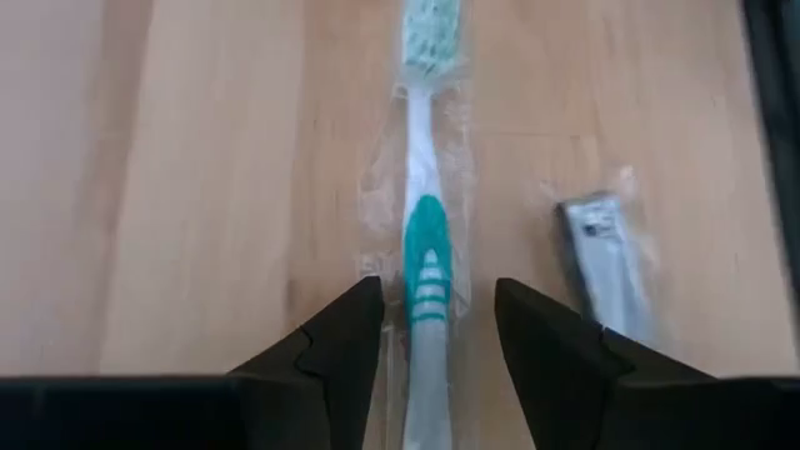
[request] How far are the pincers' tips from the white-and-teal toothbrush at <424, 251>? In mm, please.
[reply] Approximately 15 mm
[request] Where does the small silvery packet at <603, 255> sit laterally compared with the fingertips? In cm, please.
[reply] Right 4.1 cm
